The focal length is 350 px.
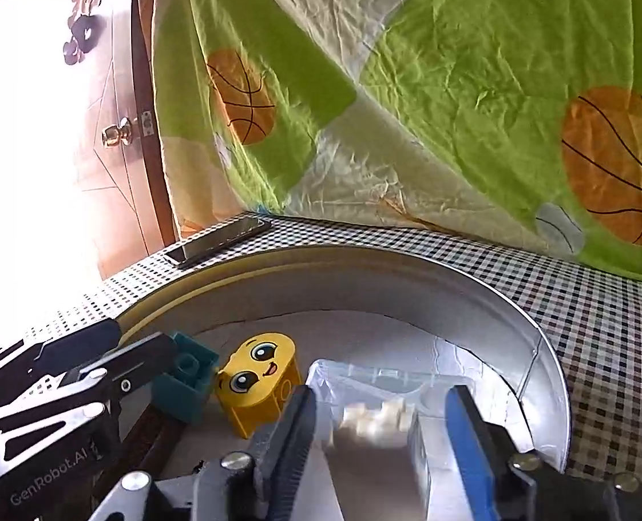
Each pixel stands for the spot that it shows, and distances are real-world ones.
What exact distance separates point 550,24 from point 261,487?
1.293 feet

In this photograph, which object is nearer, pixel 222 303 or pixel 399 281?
pixel 399 281

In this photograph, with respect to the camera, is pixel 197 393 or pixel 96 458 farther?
pixel 197 393

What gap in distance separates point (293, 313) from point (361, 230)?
222 mm

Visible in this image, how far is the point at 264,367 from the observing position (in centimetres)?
19.5

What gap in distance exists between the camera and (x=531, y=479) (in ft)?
0.184

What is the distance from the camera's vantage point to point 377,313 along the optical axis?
0.898 feet

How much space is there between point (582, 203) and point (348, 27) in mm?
335

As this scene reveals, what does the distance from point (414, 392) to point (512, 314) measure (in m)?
0.078

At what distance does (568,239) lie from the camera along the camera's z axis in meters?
0.323

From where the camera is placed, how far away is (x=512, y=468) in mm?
62

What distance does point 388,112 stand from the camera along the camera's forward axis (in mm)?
393

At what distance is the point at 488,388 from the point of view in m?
0.188

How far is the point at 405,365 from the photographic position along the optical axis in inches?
8.81

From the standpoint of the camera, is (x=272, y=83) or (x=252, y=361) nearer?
(x=252, y=361)

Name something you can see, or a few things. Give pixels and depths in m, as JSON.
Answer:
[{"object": "round silver metal tray", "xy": [540, 360], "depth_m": 0.146}]

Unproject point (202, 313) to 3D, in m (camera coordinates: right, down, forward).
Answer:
(-0.095, 0.039, 0.265)

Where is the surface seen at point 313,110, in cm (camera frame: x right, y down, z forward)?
(-1.6, -20.4, 44.9)
